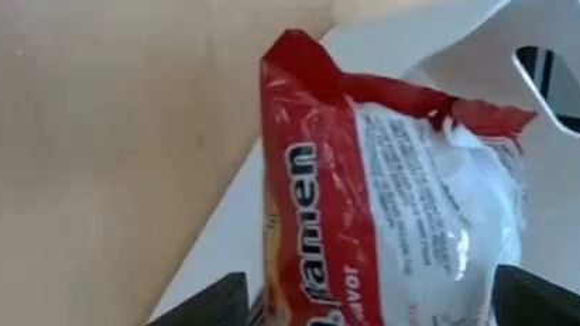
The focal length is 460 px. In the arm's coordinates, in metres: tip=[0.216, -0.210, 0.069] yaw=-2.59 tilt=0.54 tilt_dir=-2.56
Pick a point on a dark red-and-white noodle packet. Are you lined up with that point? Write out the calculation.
Dark red-and-white noodle packet: at (390, 234)
Going straight down, the gripper lands at: (361, 296)
Offset right in the image ≈ 0.000 m
Offset up in the image ≈ 0.019 m
Image right, in the arm's axes = (cos(yaw), sin(yaw)) = (cos(-2.59), sin(-2.59)) = (-0.852, -0.524)
Image up, in the arm's axes = (-sin(yaw), cos(yaw)) = (0.524, -0.852)
Move = offset right · image right + offset up · image up = 0.000 · (-0.852, -0.524) + 0.019 · (0.524, -0.852) = (0.010, -0.016) m
New position = tip + move = (0.216, -0.210) + (0.010, -0.016) = (0.226, -0.226) m
Length of the move = √(0.010² + (-0.016)²) = 0.019 m
Lined up (within 0.02 m)? 0.019 < 0.02, so yes
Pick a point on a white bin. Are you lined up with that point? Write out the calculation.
White bin: at (573, 136)
Going straight down, the gripper lands at: (361, 296)
Offset right in the image ≈ 0.117 m
Offset up in the image ≈ 0.024 m
Image right, in the arm's axes = (cos(yaw), sin(yaw)) = (cos(-2.59), sin(-2.59)) = (-0.852, -0.524)
Image up, in the arm's axes = (-sin(yaw), cos(yaw)) = (0.524, -0.852)
Move = offset right · image right + offset up · image up = 0.117 · (-0.852, -0.524) + 0.024 · (0.524, -0.852) = (-0.087, -0.082) m
New position = tip + move = (0.216, -0.210) + (-0.087, -0.082) = (0.129, -0.292) m
Length of the move = √((-0.087)² + (-0.082)²) = 0.120 m
Lined up (within 0.02 m)? 0.120 ≥ 0.02, so no
